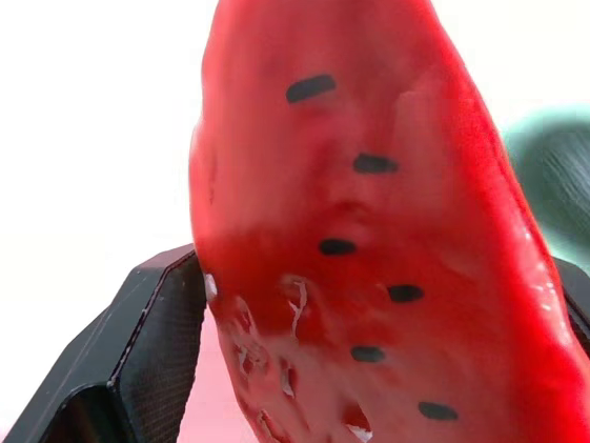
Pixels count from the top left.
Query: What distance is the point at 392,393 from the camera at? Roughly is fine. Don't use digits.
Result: six centimetres
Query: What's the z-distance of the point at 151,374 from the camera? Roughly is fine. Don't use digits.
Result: seven centimetres
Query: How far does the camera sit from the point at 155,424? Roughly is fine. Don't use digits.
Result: seven centimetres
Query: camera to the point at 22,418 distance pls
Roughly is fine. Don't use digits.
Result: six centimetres
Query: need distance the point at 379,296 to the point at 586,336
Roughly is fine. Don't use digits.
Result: three centimetres
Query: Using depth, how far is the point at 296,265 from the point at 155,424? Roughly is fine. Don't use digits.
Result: three centimetres
